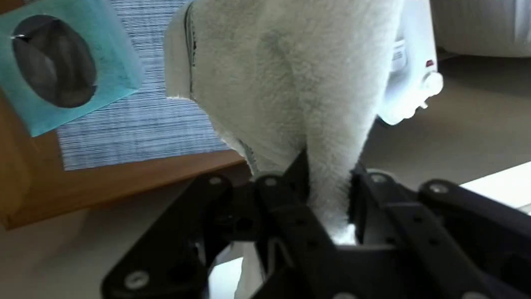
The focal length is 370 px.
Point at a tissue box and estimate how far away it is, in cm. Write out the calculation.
Pixel: (55, 49)
Endpoints: (32, 3), (82, 115)
Size in pixels = sqrt((82 - 32)^2 + (115 - 3)^2) = 123 px
True size ≈ 11.1 cm
Depth = focal length * true size / size in pixels = 370 * 11.1 / 123 = 33.4 cm
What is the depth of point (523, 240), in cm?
9.7
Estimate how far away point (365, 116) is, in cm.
13.0
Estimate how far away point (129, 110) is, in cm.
50.6
